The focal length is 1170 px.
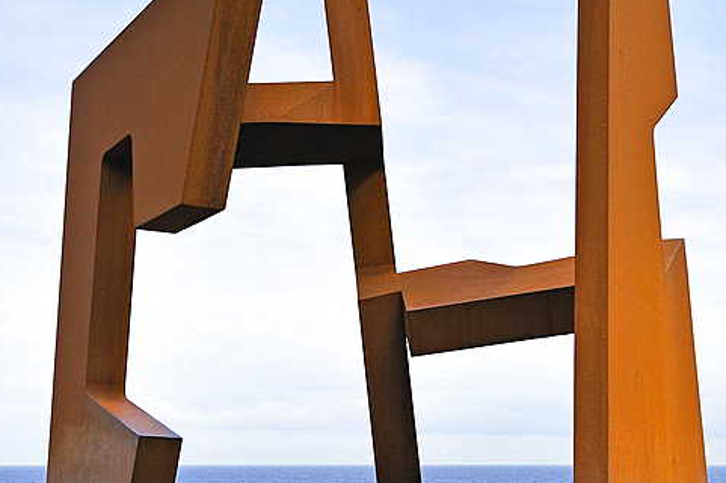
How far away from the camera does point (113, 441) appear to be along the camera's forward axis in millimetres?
8972

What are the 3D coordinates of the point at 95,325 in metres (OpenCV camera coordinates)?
(-2.17, 0.69, 9.70)

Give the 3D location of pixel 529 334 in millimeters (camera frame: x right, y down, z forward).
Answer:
(1195, 666, 8334)

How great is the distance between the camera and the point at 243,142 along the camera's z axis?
29.5 ft

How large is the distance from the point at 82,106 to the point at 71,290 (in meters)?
1.70

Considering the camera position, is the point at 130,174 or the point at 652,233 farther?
the point at 130,174

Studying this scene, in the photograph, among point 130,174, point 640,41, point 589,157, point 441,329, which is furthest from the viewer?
point 130,174

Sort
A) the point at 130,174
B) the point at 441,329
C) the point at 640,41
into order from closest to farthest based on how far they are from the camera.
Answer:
1. the point at 640,41
2. the point at 441,329
3. the point at 130,174

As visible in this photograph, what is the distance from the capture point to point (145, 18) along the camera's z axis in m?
9.48

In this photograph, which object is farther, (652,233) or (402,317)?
(402,317)

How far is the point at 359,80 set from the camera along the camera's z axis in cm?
873

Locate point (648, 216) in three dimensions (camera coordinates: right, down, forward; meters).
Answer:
(1.77, -0.16, 7.17)

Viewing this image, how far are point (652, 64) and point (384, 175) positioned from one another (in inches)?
103

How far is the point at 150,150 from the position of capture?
29.3 feet

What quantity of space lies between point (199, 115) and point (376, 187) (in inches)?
71.7

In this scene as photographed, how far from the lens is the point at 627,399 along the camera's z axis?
20.0 feet

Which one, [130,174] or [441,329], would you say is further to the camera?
[130,174]

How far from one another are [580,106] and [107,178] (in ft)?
16.4

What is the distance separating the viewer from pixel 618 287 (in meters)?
6.04

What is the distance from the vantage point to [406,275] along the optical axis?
9.37 meters

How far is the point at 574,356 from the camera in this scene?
5.84 meters

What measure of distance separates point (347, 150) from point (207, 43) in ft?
4.86

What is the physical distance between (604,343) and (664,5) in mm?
3507
